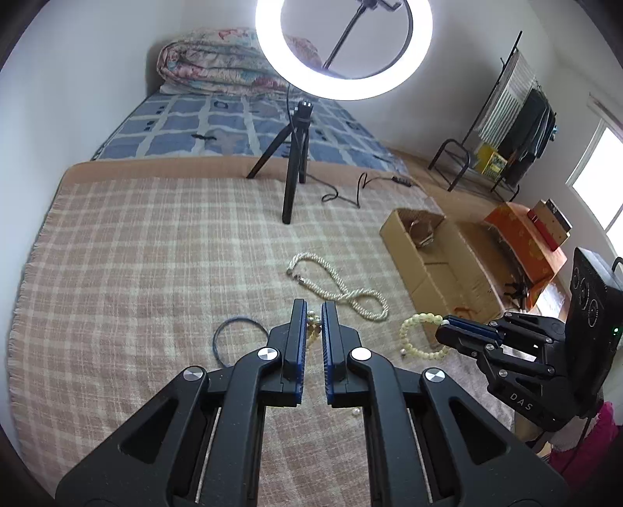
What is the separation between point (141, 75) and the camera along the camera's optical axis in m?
0.565

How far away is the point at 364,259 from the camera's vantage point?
0.406 metres

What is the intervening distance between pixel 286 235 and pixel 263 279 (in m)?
0.095

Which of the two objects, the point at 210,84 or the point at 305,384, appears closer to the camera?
the point at 305,384

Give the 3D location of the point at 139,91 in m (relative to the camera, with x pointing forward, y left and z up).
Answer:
(0.607, 0.677, 0.603)

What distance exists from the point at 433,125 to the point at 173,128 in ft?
6.897

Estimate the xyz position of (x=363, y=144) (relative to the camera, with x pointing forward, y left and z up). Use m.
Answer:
(0.854, -0.198, 0.392)

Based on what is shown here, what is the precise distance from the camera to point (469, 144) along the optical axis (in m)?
1.740

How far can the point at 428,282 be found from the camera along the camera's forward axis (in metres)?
0.329

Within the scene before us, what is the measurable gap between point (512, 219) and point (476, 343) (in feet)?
5.723

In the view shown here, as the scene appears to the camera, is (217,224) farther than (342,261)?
No

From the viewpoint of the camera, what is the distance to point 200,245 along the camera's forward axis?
0.319 metres

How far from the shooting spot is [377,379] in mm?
64

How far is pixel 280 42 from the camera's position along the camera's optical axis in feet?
0.734

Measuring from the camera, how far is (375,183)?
0.608 meters

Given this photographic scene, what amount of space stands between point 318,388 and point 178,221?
309 mm

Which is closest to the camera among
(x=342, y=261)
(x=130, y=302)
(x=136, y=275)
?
(x=130, y=302)

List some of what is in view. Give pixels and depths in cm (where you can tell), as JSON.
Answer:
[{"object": "bracelet", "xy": [419, 337]}, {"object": "clothes rack", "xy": [518, 117]}, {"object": "folded quilt", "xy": [218, 62], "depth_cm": 72.0}]
